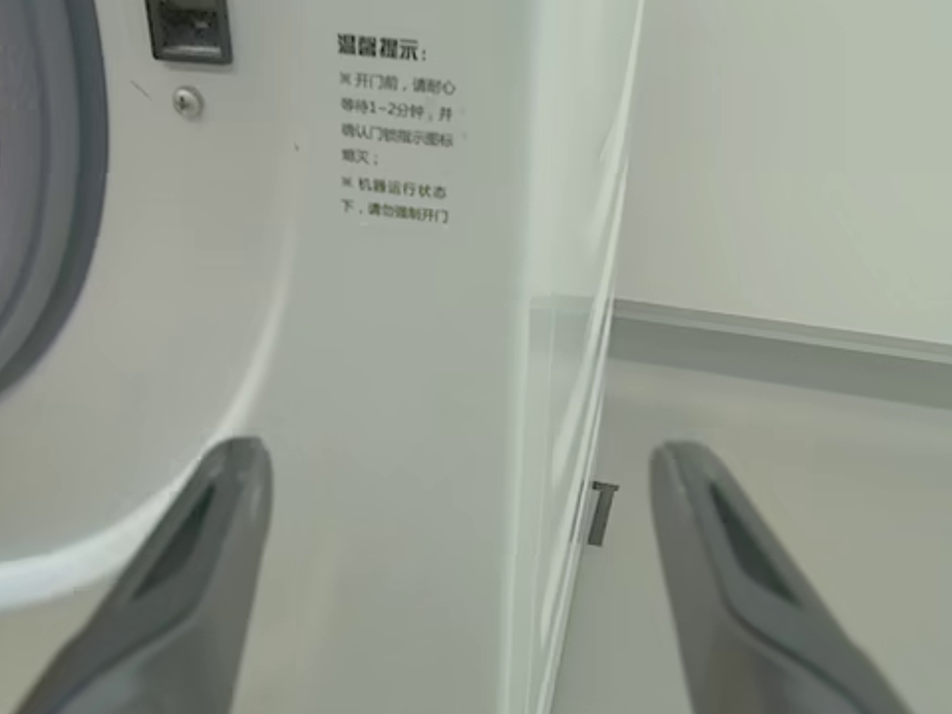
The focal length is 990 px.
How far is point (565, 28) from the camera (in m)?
0.228
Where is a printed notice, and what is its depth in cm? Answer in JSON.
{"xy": [400, 118], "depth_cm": 22.7}
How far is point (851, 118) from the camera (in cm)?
76.6
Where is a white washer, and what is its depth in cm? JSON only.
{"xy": [287, 174], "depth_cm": 24.9}
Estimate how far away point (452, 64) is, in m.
0.218
